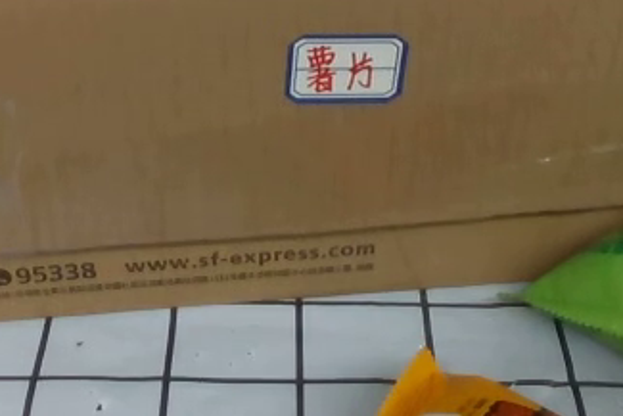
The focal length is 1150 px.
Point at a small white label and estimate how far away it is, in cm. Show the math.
Location: (332, 68)
Edges: (288, 69), (403, 69)
Span in pixels = 403 - 288 = 115 px
Physical span ~ 3.8 cm
Distance = focal length * physical span / span in pixels = 1150 * 3.8 / 115 = 38.0 cm
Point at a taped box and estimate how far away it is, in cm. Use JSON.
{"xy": [137, 142], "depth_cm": 39.3}
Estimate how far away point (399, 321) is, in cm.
44.5
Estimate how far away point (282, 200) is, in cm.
41.7
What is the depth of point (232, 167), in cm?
40.4
